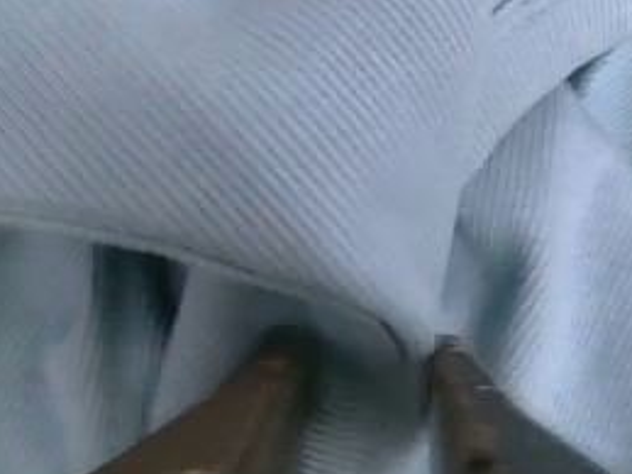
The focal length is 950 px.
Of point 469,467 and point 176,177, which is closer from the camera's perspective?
point 469,467

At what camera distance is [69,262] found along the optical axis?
0.15m

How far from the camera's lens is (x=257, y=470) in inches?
3.69

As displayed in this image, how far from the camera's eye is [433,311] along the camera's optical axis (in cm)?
13.0

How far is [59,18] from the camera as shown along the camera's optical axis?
0.12 meters

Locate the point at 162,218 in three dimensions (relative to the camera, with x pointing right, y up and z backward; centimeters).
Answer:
(-1.8, 0.2, -11.5)

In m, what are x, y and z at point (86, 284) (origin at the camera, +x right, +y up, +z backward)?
(-0.036, -0.007, -0.152)

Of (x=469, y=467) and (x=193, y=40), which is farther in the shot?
(x=193, y=40)

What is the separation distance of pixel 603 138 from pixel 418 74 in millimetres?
57

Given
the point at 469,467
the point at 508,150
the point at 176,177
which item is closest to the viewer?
the point at 469,467

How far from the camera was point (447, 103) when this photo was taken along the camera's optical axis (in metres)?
0.12

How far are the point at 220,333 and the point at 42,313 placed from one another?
3.1cm

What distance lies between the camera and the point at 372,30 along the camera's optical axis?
0.12 meters

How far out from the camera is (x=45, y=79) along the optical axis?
116 mm

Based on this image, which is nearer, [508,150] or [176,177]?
[176,177]

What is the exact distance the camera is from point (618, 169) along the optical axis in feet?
0.53

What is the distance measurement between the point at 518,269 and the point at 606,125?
4.6 centimetres

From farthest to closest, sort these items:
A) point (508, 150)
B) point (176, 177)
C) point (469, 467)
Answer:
point (508, 150)
point (176, 177)
point (469, 467)

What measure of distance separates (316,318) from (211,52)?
0.143 ft

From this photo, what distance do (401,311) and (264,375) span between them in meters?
0.02

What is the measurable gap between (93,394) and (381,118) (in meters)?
0.07

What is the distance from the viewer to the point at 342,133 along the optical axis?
0.12 meters

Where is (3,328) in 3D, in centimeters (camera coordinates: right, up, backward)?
(-5.0, -1.5, -15.7)
